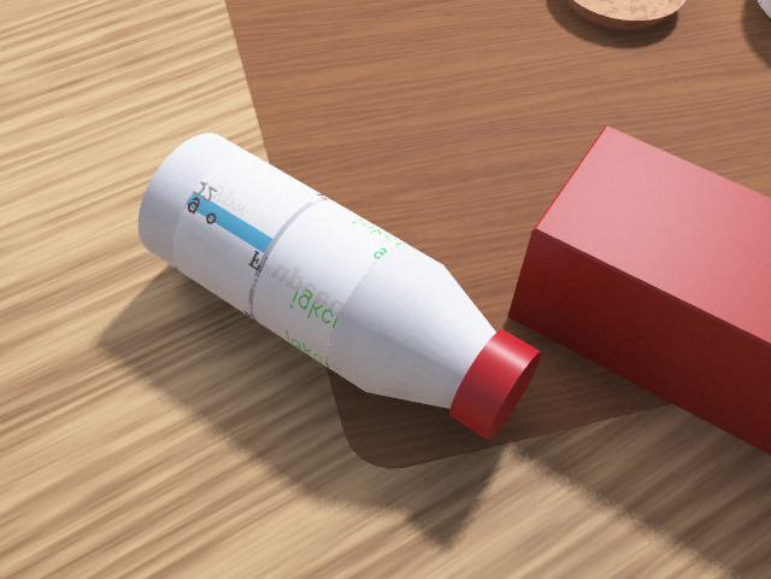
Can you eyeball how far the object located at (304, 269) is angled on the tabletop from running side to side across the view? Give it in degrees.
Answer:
35
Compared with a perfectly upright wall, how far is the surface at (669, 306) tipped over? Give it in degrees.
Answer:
0
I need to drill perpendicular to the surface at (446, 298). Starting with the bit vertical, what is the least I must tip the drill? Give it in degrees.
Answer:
27
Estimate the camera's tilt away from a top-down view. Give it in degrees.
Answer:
36
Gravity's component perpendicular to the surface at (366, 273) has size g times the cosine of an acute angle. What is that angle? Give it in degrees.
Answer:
10
